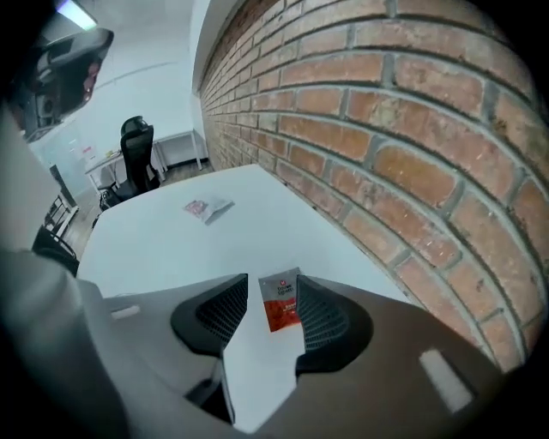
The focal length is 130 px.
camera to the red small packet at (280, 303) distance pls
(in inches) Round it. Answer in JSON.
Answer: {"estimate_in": 6}
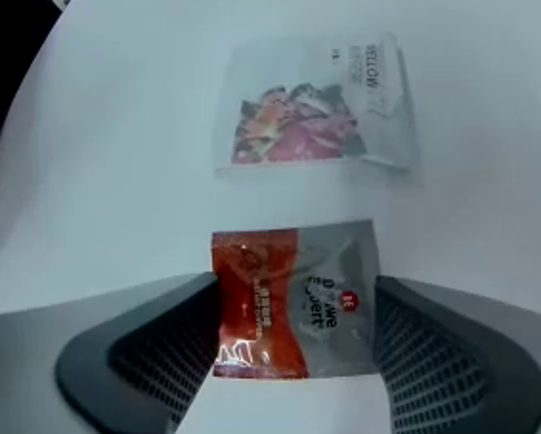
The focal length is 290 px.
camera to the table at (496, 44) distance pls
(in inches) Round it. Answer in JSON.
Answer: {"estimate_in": 5}
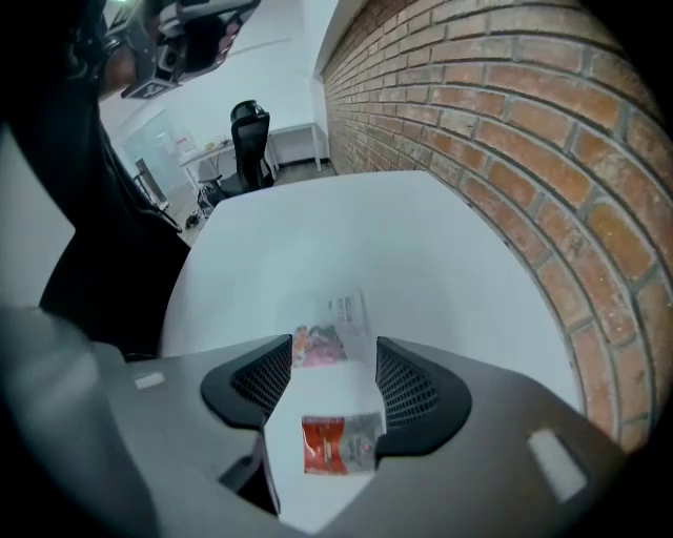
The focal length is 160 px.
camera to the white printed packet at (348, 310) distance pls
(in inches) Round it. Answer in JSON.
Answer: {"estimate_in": 7}
